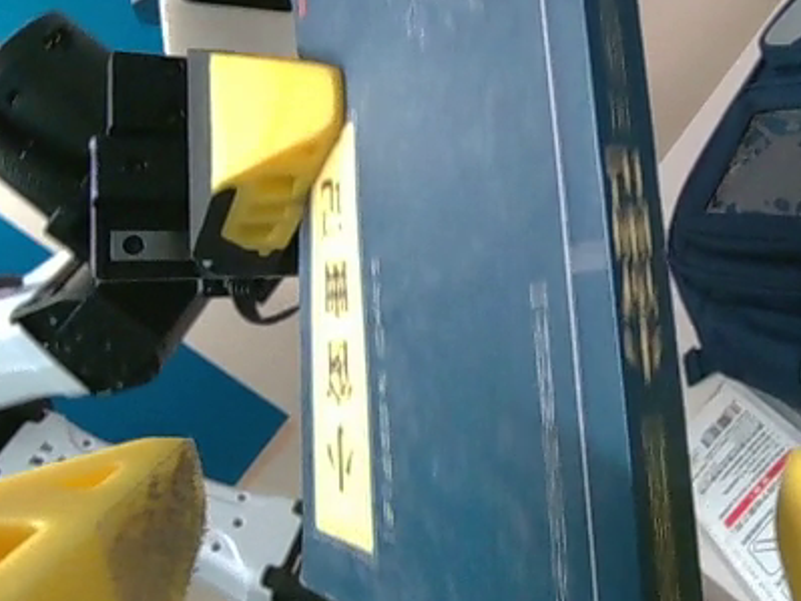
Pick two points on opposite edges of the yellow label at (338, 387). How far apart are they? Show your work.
Actual span ≈ 8.7 cm
Endpoints: (330, 154), (344, 542)
Span in pixels = √((344 - 330)² + (542 - 154)²) = 388 px
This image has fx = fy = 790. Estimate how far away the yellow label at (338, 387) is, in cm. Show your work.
Depth = focal length · actual span / span in pixels = 790 · 8.7 / 388 = 17.7 cm
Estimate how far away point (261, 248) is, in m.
0.218
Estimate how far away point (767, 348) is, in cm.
42.3
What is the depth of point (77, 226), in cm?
31.6
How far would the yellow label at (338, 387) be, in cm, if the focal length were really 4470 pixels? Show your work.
Depth = focal length · actual span / span in pixels = 4470 · 8.7 / 388 = 100.2 cm
